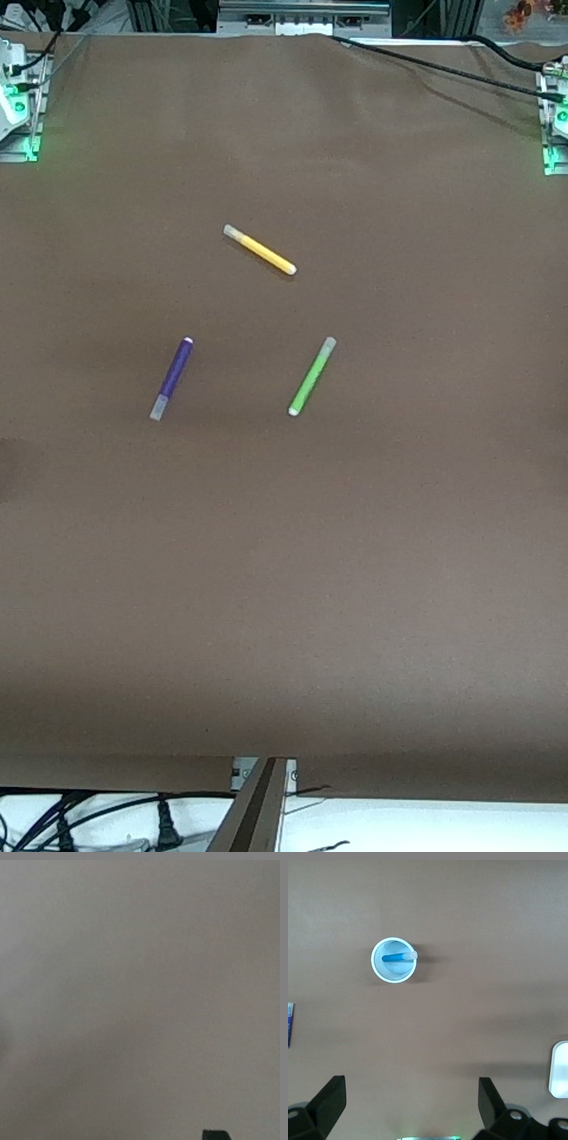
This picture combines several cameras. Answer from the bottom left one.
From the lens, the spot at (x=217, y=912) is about 0.548 metres away.
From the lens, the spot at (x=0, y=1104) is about 0.471 metres away.
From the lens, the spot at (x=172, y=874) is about 0.529 metres away.
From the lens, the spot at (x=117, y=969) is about 0.509 metres away.
